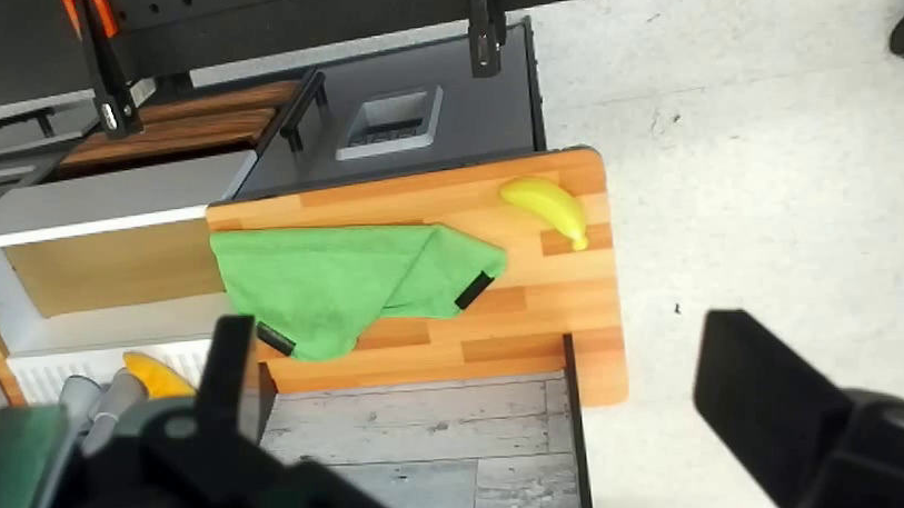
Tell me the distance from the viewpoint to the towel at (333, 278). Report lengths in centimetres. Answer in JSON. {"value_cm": 82.2}
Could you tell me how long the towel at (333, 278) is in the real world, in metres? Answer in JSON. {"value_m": 0.264}
